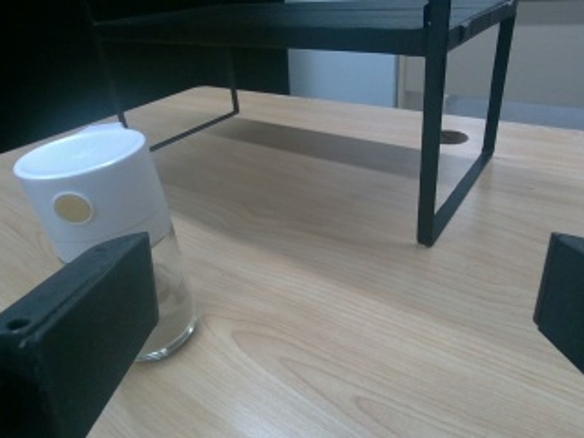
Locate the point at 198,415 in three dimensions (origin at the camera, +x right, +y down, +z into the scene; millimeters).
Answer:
(-60, 126, 256)

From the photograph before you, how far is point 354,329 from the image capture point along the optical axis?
30.3 cm

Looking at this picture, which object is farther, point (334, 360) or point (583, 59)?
point (583, 59)

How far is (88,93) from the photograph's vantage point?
981 millimetres

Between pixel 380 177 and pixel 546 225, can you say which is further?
pixel 380 177

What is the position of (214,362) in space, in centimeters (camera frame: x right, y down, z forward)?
(-5.6, 10.5, 29.3)

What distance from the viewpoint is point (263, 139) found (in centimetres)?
66.8

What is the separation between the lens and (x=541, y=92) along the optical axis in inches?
60.75

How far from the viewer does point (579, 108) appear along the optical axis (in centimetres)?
149.5

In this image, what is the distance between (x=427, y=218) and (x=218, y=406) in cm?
23.8

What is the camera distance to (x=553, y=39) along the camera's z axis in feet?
4.68

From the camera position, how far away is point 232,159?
61.3 centimetres

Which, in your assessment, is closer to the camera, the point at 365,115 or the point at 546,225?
the point at 546,225

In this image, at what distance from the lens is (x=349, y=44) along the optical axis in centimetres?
30.3

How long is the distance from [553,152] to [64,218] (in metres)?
0.57

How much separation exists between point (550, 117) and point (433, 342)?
5.471 ft

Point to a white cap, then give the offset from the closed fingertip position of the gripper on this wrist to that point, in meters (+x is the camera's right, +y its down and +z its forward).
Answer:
(110, 227), offset (-0.115, -0.002, 0.115)

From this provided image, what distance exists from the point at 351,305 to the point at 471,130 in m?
0.43
